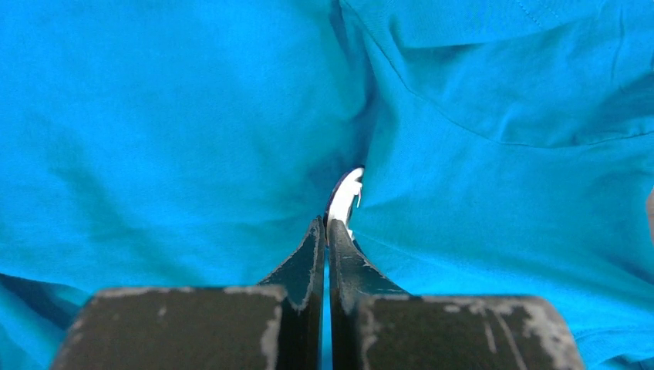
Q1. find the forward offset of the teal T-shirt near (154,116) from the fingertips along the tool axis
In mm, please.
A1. 42

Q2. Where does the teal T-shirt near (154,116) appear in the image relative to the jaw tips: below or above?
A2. above

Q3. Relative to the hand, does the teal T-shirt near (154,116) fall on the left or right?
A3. left

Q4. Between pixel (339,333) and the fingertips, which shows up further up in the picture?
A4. the fingertips

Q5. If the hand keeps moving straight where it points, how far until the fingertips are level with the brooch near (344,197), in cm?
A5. 1.6

